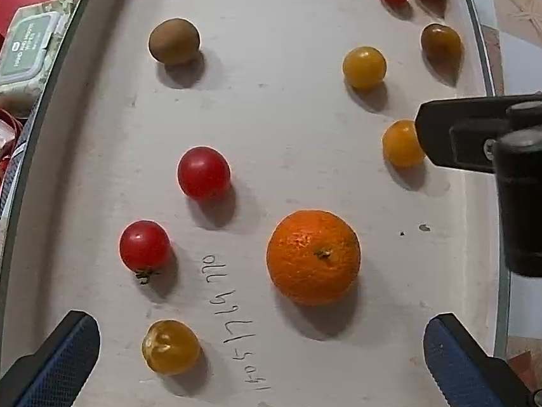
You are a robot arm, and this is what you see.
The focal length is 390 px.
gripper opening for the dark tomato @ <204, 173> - 2 centimetres
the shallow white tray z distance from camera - 15 centimetres
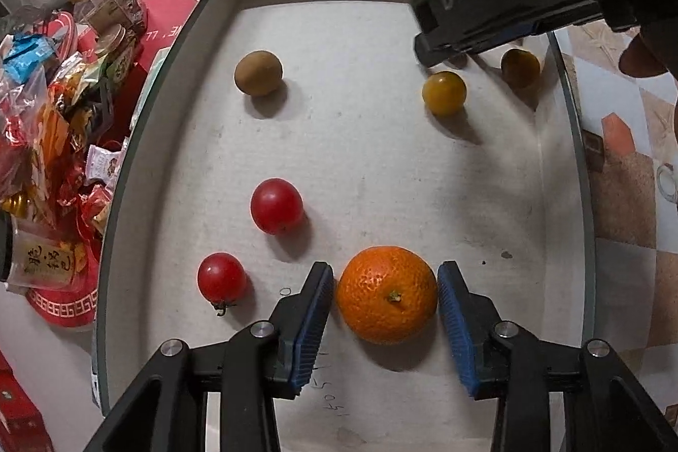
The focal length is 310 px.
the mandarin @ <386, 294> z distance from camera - 10 centimetres
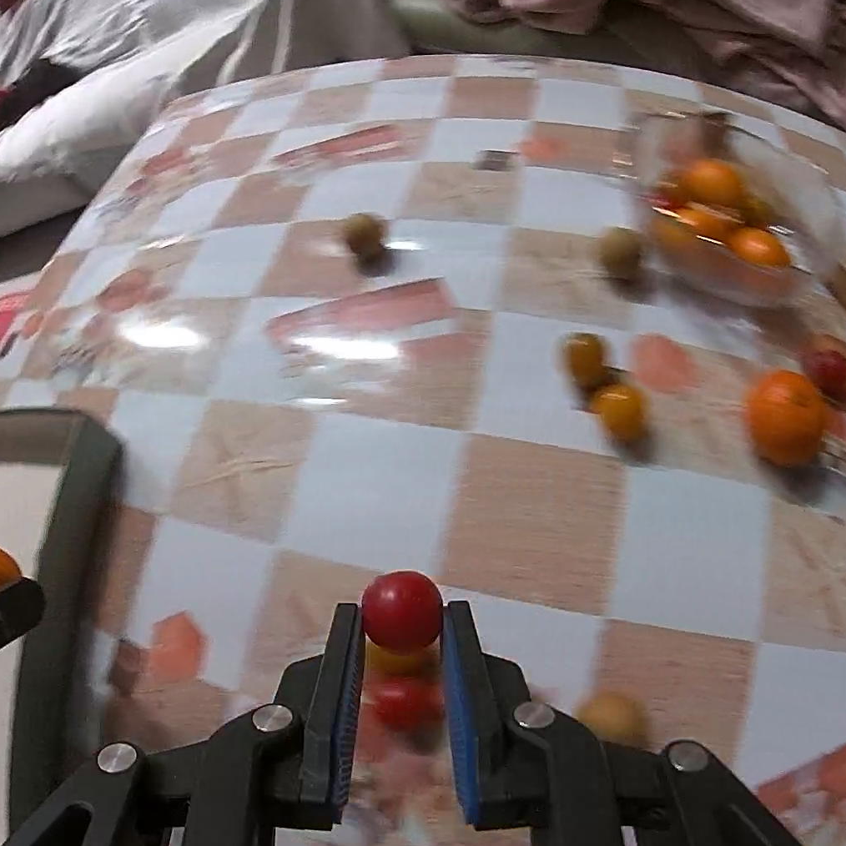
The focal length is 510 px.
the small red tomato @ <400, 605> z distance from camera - 11 centimetres
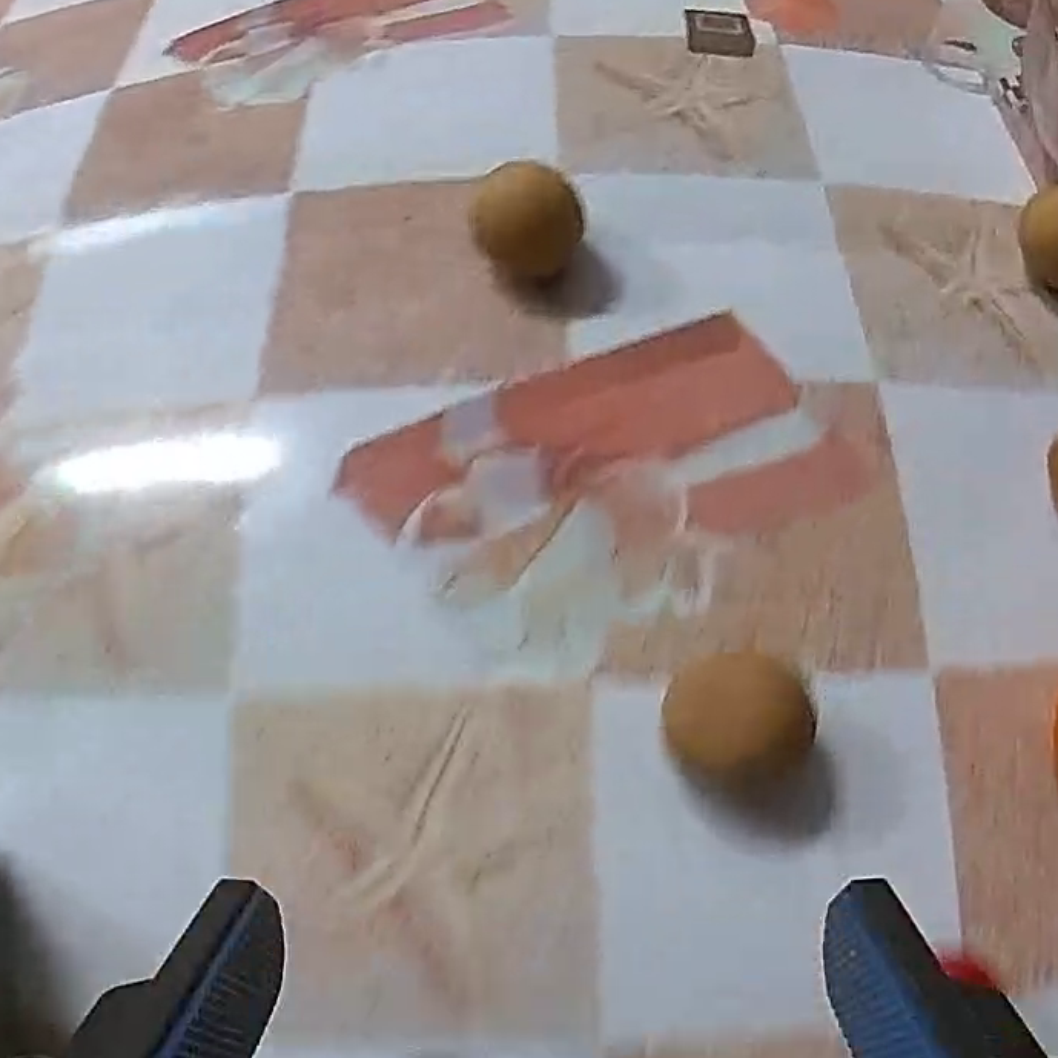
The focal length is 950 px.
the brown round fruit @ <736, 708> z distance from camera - 15 centimetres
